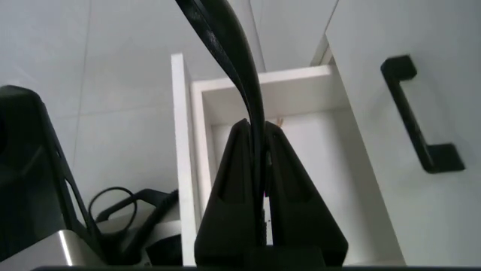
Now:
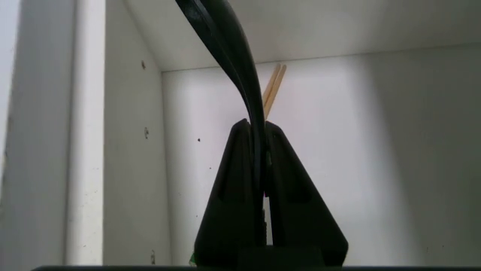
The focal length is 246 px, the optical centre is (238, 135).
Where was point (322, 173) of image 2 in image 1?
[312, 171]
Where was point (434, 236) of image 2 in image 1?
[372, 202]
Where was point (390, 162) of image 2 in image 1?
[348, 164]
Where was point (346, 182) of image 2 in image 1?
[324, 176]
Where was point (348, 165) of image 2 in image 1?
[325, 166]
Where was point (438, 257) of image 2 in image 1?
[375, 212]
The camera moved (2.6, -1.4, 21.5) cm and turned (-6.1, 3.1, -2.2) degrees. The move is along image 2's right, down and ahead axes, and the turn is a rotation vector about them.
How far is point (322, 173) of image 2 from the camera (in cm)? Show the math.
Same point in image 1: (312, 171)
Lens distortion: small
With the camera's turn undone = (312, 171) rotated by (6.1, -3.1, 2.2) degrees = (296, 147)
Parallax in x = 296 - 322 = -26 px
Pixels from centre = 296 - 238 = 58 px
Depth = (focal length · move right - pixels from centre · move ahead) / parallax = (246 · 2.6 - 58 · 21.5) / (-26) = (639.6 - 1247) / (-26) = -607.4 / (-26) = 23.4 cm
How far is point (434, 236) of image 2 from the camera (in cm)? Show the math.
Same point in image 1: (372, 202)
Lens distortion: small
With the camera's turn undone = (372, 202) rotated by (6.1, -3.1, 2.2) degrees = (350, 178)
Parallax in x = 350 - 434 = -84 px
Pixels from centre = 350 - 238 = 112 px
Depth = (focal length · move right - pixels from centre · move ahead) / parallax = (246 · 2.6 - 112 · 21.5) / (-84) = (639.6 - 2408) / (-84) = -1768.4 / (-84) = 21.1 cm
